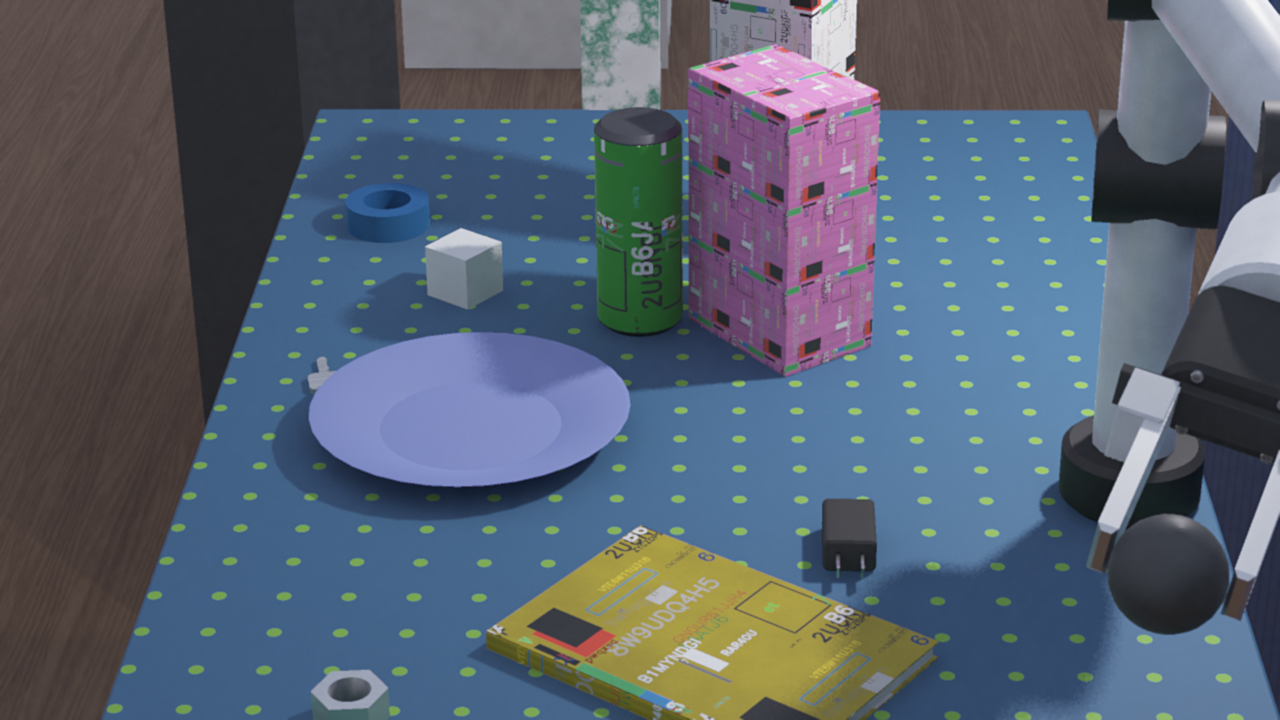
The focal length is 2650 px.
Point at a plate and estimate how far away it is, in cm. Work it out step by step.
Location: (469, 409)
Edges: (310, 409), (629, 409)
Apparent span = 629 − 310 = 319 px
True span ≈ 18.3 cm
Distance from the camera = focal length × true span ÷ apparent span = 2650 × 18.3 ÷ 319 = 152.0 cm
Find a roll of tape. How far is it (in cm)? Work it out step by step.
Location: (387, 212)
Edges: (346, 213), (428, 213)
Apparent span = 428 − 346 = 82 px
True span ≈ 5.4 cm
Distance from the camera = focal length × true span ÷ apparent span = 2650 × 5.4 ÷ 82 = 174.5 cm
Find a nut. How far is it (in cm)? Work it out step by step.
Location: (350, 697)
Edges: (311, 695), (388, 695)
Apparent span = 388 − 311 = 77 px
True span ≈ 3.7 cm
Distance from the camera = focal length × true span ÷ apparent span = 2650 × 3.7 ÷ 77 = 127.3 cm
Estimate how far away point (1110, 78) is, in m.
4.507
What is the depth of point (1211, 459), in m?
2.027
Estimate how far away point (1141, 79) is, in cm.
131.6
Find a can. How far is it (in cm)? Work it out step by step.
Location: (639, 221)
Edges: (637, 107), (641, 336)
Apparent span = √((641 − 637)² + (336 − 107)²) = 229 px
True span ≈ 14.1 cm
Distance from the camera = focal length × true span ÷ apparent span = 2650 × 14.1 ÷ 229 = 163.2 cm
